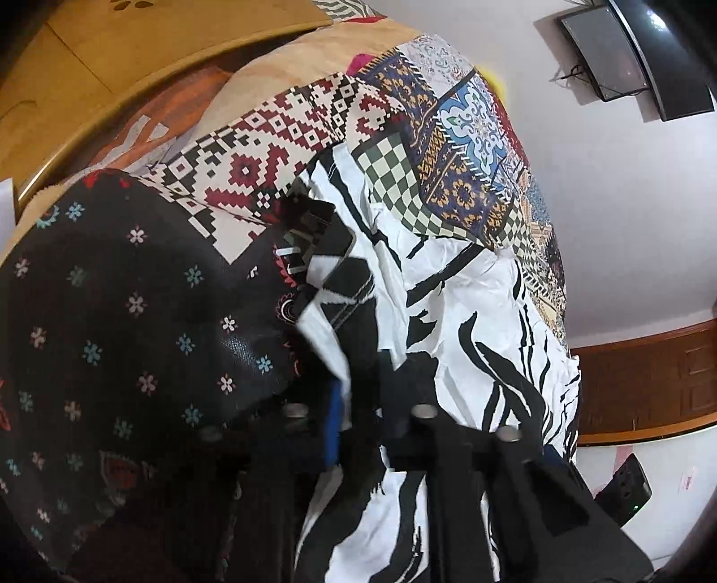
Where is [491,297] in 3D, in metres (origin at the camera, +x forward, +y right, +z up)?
(0.212, 0.110, -0.007)

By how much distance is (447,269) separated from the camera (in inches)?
8.71

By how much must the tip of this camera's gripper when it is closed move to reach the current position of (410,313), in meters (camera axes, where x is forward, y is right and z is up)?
(0.057, 0.035, 0.018)

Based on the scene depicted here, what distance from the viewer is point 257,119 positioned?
5.05 inches

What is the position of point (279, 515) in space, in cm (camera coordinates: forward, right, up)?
(4.1, -1.7, -4.7)

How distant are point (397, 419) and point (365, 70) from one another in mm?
299

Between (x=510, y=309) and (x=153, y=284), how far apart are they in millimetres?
251

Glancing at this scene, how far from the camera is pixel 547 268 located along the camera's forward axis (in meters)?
0.515

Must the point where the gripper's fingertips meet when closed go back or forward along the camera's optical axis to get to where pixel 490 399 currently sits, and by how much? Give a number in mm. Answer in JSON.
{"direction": "forward", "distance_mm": 23}

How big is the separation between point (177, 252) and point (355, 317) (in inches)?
2.74

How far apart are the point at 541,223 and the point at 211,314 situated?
0.629 metres

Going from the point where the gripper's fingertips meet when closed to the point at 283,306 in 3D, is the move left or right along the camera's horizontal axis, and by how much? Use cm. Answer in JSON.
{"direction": "left", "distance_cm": 3.0}

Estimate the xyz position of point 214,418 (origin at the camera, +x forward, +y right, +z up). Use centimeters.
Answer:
(7.0, -4.5, -4.0)

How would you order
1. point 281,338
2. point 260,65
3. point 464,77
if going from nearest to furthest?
point 281,338 → point 260,65 → point 464,77

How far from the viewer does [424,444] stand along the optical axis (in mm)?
70

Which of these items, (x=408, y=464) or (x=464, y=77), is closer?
(x=408, y=464)

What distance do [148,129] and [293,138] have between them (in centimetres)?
13.5

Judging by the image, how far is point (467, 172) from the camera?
335mm

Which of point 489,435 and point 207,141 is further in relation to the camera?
point 207,141

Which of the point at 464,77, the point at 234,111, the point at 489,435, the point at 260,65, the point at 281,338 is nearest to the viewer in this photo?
the point at 489,435

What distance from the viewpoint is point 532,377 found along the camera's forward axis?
0.729ft

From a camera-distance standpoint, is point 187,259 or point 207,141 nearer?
point 187,259

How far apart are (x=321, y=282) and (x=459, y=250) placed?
0.571 ft

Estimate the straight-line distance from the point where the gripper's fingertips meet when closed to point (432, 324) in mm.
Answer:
69

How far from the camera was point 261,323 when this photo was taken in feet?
0.312

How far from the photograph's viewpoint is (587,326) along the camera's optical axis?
172.3 centimetres

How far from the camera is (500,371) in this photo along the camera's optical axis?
17.9 centimetres
